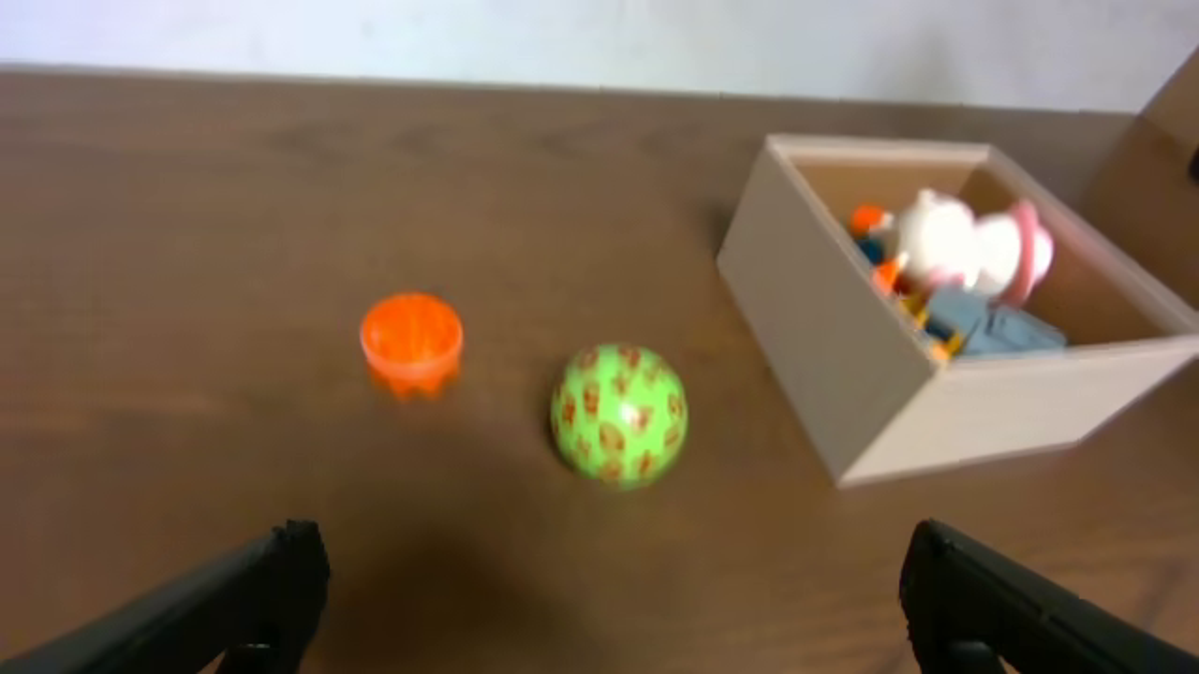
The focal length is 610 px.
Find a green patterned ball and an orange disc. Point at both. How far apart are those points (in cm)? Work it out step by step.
Green patterned ball: at (619, 412), depth: about 26.5 cm
Orange disc: at (411, 337), depth: about 31.7 cm
Gap across the image: about 11.2 cm
Depth gap = 31.7 - 26.5 = 5.2 cm
Straight-line distance = sqrt(gap across the image^2 + depth gap^2) = sqrt(11.2^2 + 5.2^2) = 12.3 cm
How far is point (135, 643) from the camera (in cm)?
6.1
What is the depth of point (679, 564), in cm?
28.5
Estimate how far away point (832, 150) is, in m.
0.389
